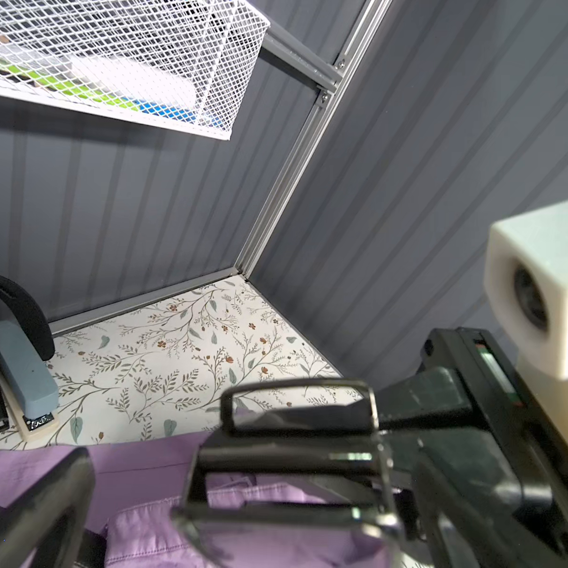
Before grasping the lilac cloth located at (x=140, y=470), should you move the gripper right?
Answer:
no
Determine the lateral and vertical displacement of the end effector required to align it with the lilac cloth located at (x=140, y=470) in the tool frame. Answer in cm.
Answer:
left 13.9 and down 28.6
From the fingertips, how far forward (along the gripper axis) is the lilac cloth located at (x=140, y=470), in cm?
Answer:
19.4
